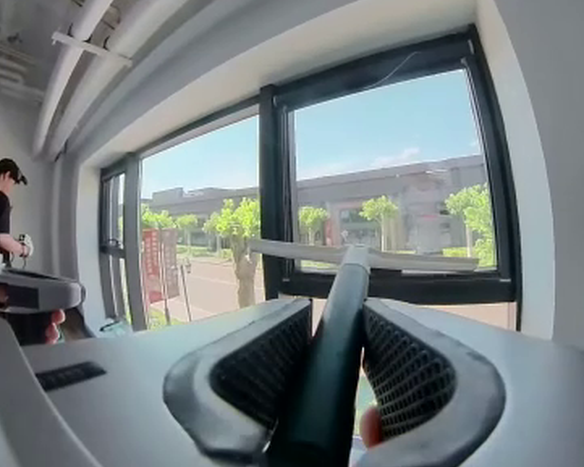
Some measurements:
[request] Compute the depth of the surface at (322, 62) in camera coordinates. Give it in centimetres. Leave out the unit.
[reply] 83.6
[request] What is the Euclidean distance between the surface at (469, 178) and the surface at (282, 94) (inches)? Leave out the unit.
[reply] 33.9
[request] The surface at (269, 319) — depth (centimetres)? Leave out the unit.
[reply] 9.6
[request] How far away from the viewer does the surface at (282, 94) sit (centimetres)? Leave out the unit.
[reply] 99.0
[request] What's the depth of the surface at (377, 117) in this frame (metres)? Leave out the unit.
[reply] 0.839
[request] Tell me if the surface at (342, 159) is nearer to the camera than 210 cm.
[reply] yep
